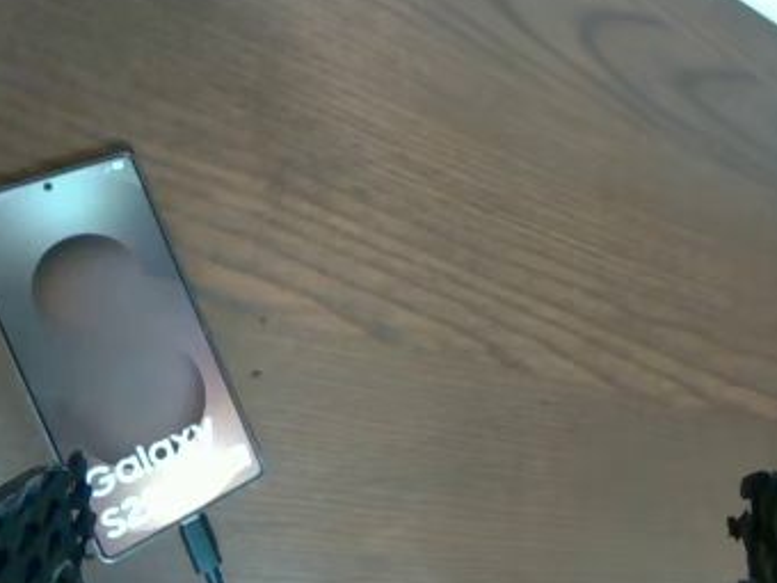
In this image, the depth of the phone is roughly 31.9cm.
End to end, the phone spans about 16.0cm.
